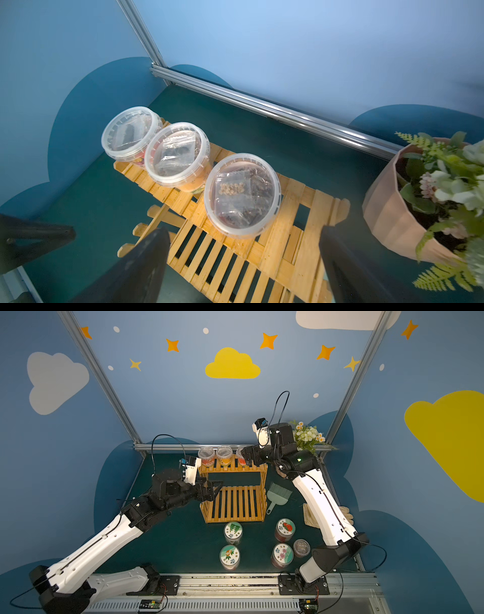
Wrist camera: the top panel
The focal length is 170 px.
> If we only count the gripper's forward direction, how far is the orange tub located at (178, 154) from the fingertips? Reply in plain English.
Around 96 millimeters to go.
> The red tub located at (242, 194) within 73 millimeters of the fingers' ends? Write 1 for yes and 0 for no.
1
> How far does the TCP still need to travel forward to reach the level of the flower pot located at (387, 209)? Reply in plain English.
The flower pot located at (387, 209): 171 millimeters.
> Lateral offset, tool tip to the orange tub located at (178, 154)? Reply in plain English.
Close to 71 millimeters to the left.
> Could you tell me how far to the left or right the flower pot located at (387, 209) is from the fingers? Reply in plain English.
Maybe 269 millimeters to the right.
